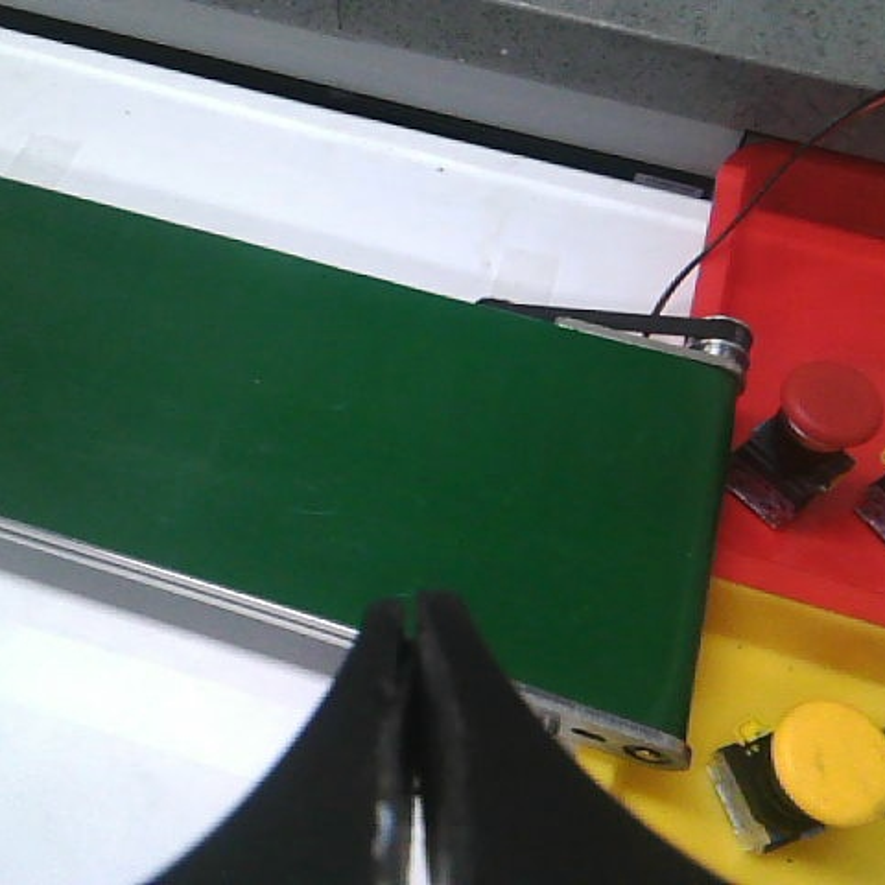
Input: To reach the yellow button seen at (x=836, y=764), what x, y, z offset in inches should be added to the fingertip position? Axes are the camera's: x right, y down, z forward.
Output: (5.1, 2.9, 6.5)
